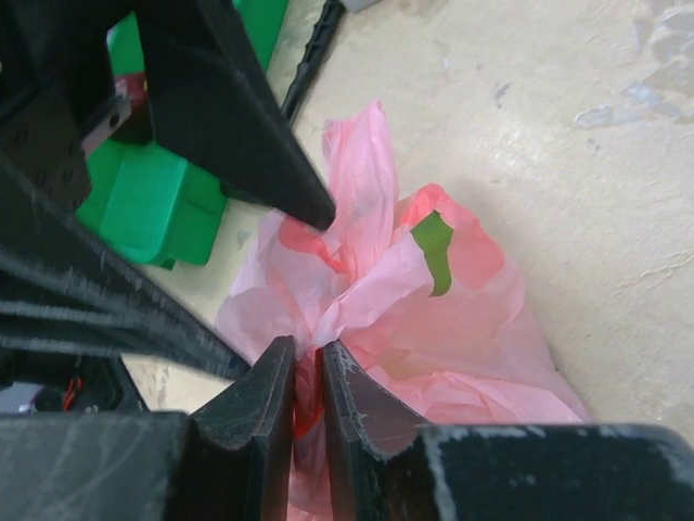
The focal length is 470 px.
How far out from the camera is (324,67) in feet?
1.361

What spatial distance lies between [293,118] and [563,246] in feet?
0.820

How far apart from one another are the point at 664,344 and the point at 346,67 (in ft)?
0.998

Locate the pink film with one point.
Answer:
(465, 315)

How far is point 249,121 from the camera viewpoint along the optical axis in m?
0.146

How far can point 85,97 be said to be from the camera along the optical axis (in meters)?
0.150

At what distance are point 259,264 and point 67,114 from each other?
0.255 ft

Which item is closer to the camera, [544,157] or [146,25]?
[146,25]

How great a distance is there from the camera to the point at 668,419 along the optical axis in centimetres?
21.8

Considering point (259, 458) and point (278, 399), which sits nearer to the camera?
point (259, 458)

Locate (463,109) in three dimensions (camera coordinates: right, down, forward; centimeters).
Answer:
(7.8, -10.2, 32.5)

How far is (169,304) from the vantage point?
0.116 m

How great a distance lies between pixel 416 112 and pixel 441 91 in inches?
0.85

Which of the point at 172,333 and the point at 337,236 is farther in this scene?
the point at 337,236

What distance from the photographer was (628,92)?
0.883 feet

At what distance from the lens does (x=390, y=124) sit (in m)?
0.355

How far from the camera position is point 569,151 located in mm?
277

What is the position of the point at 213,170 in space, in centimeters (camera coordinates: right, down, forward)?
(-5.0, -3.3, 17.3)
